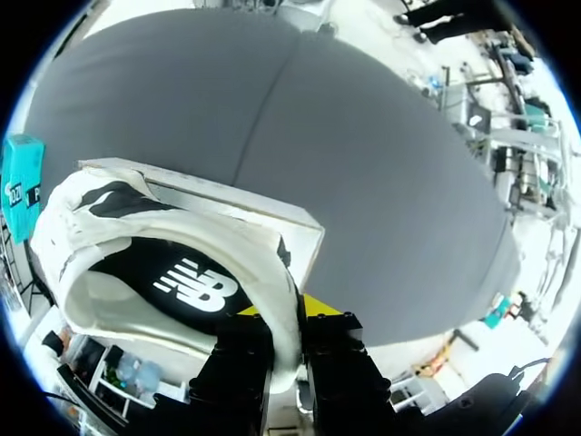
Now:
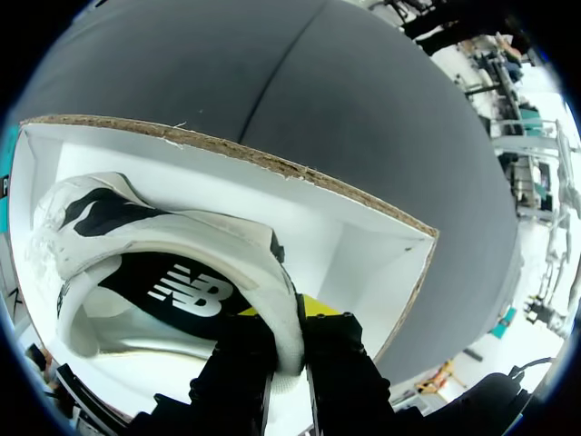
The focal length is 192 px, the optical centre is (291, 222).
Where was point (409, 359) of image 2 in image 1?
[373, 323]
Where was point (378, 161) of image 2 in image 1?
[324, 177]
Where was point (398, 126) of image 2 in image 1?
[344, 149]
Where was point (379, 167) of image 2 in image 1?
[324, 181]
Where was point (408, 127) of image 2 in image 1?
[355, 148]
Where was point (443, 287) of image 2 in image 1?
[396, 266]
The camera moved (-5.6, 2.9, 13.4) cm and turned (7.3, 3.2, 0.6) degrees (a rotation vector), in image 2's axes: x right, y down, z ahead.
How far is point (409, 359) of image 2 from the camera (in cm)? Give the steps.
In image 1: (373, 323)
Lens distortion: too large to triangulate
Depth: about 28.2 cm
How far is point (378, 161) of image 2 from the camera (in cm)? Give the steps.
In image 1: (324, 177)
Lens distortion: too large to triangulate
Depth: about 18.1 cm
